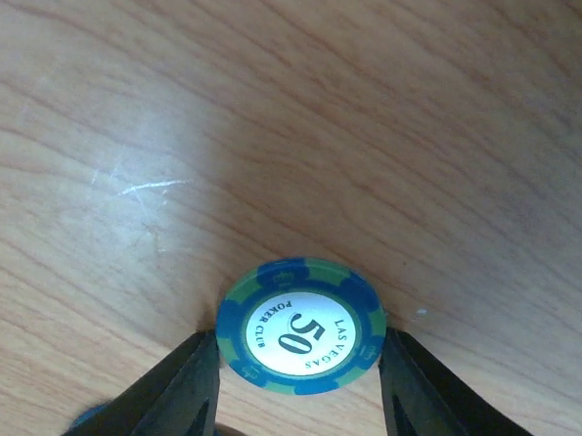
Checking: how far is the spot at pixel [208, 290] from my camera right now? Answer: 8.8cm
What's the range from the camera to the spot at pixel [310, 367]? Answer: 9.3cm
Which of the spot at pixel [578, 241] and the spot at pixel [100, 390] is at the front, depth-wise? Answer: The spot at pixel [578, 241]
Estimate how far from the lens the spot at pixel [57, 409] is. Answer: 10.7cm
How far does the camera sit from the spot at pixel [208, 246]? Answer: 8.3cm
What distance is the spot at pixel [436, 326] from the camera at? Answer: 9.1cm
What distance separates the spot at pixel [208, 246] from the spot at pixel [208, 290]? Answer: 1.2cm
